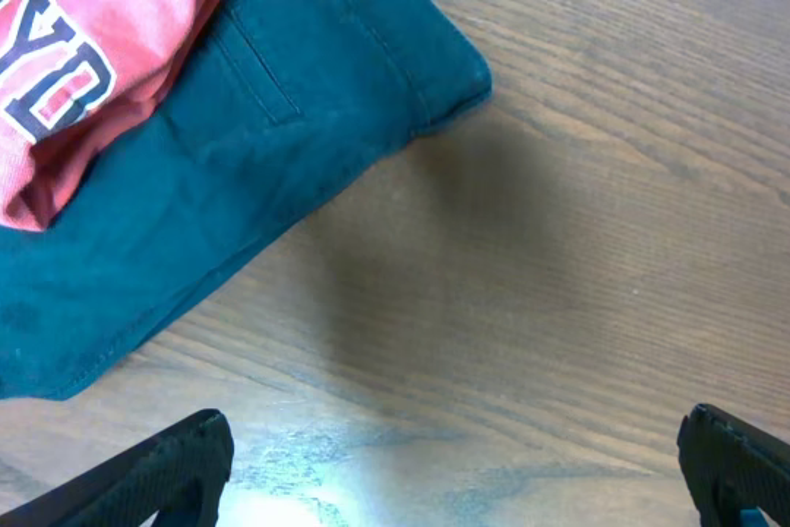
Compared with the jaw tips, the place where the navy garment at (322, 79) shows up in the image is higher.
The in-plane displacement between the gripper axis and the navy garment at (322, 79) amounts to 6 cm left and 5 cm up.
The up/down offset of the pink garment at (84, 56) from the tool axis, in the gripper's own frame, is 6 cm up.
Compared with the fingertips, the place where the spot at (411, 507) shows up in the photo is lower.
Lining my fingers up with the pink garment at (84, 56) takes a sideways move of 13 cm left.
